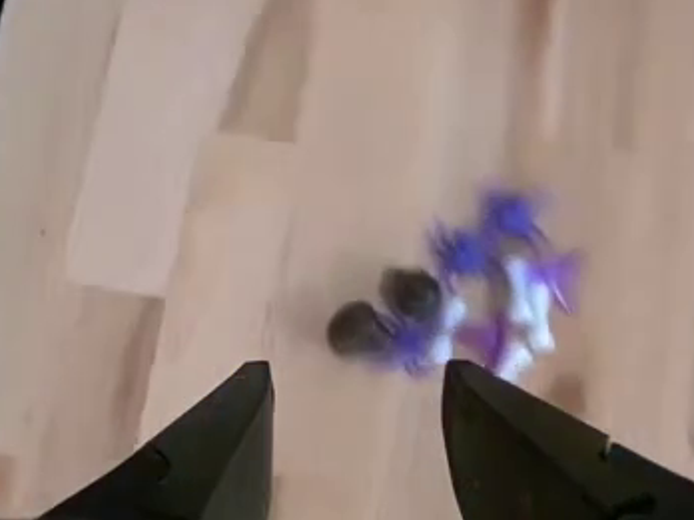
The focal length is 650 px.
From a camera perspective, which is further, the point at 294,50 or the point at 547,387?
the point at 294,50

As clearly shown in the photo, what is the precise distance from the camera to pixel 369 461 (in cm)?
23.7

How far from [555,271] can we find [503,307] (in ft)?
0.081

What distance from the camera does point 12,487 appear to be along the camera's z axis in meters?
0.231

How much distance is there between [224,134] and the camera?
0.258m

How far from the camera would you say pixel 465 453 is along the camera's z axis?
93mm

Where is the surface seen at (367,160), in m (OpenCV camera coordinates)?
(0.008, -0.039, 0.258)

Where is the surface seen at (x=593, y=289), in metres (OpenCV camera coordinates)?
(0.093, 0.012, 0.252)

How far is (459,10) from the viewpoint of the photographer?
271 millimetres

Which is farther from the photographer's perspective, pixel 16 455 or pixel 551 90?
pixel 551 90

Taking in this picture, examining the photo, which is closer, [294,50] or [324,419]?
[324,419]

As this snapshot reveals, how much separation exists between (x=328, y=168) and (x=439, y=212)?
4.7 cm

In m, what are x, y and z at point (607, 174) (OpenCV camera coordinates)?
(0.101, -0.033, 0.260)

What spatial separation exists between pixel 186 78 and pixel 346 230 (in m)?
0.091

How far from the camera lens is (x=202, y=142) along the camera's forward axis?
257 mm

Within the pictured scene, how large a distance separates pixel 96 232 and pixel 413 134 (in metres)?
0.131

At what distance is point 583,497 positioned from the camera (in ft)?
0.208

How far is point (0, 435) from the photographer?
0.234 meters

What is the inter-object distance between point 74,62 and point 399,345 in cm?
17.5

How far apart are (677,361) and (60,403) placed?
0.763 ft

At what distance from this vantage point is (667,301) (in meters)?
0.252
